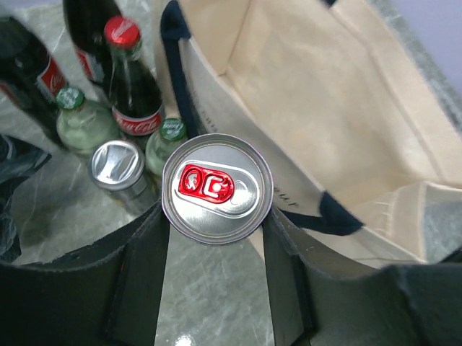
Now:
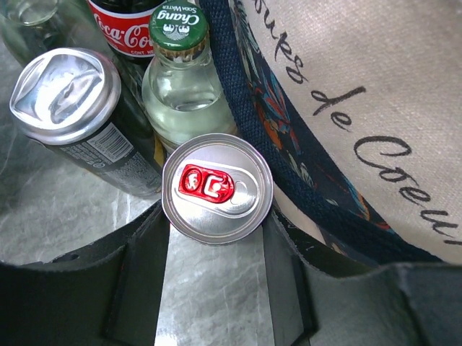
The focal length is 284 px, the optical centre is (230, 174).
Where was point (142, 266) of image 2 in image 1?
on the gripper
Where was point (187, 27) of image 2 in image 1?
[177, 130]
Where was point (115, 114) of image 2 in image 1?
[143, 170]
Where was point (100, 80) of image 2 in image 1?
[136, 157]
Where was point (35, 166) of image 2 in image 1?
[57, 206]
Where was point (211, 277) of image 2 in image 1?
[191, 257]
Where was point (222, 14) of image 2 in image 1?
[191, 121]
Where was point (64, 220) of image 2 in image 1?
[86, 240]
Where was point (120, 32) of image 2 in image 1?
[134, 126]
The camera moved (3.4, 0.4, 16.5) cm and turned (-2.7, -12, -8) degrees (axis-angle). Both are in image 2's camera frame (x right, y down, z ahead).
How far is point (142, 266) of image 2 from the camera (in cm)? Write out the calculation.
Match in image 1: it moves with the camera, so can't triangulate
Depth: about 9.1 cm
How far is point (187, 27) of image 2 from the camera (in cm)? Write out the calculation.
Match in image 1: (177, 130)
Lens distortion: small
With the camera's turn undone = (177, 130) rotated by (2.7, 12, 8) degrees = (244, 114)
Disparity in y = 114 - 27 = 87 px
Pixels from centre = 114 - 174 = -60 px
Depth = (focal length * move down - pixels from centre * move ahead) / disparity = (284 * 0.4 - (-60) * 16.5) / 87 = (113.6 - (-990)) / 87 = 1103.6 / 87 = 12.7 cm
